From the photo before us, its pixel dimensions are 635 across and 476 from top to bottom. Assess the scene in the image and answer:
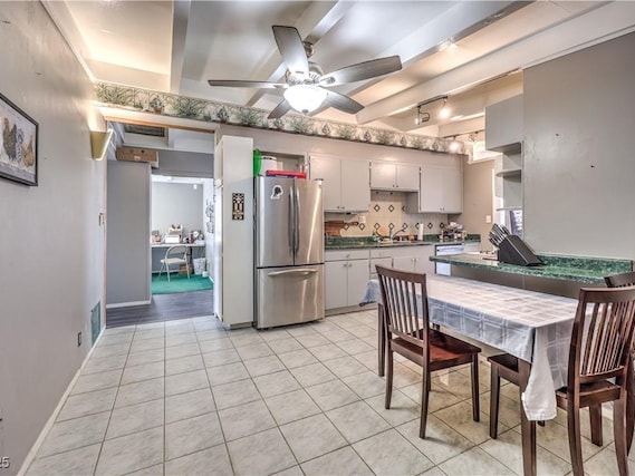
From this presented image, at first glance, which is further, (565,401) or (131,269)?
(131,269)

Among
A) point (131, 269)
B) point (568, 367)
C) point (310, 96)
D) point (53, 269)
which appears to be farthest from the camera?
point (131, 269)

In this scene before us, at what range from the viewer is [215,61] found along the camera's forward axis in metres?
3.17

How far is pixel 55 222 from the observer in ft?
6.43

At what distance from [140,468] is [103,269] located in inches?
107

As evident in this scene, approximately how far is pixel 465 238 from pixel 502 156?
8.90 feet

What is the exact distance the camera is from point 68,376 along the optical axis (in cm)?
219

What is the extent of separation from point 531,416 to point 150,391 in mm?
2404

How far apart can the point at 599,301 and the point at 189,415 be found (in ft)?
7.62

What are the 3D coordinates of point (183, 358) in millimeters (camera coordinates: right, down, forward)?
(-1272, 1140, 2873)

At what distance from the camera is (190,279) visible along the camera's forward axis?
704 centimetres

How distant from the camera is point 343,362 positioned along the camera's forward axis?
282 centimetres

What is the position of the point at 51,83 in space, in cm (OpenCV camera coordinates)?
(-174, -101, 194)

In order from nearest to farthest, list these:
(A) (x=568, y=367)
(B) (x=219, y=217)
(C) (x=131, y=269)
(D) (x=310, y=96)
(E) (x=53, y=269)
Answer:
(A) (x=568, y=367)
(E) (x=53, y=269)
(D) (x=310, y=96)
(B) (x=219, y=217)
(C) (x=131, y=269)

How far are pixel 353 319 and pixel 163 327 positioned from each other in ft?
7.84

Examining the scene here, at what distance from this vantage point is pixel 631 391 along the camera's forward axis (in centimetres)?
161

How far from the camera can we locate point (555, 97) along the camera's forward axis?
98.0 inches

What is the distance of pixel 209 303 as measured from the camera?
16.1 feet

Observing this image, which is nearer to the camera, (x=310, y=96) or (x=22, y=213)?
(x=22, y=213)

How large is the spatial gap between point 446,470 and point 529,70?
300cm

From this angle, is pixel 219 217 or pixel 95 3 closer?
pixel 95 3

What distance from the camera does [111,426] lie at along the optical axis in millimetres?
1881

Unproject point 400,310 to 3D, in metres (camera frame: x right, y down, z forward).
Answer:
(0.52, 0.46, 2.00)
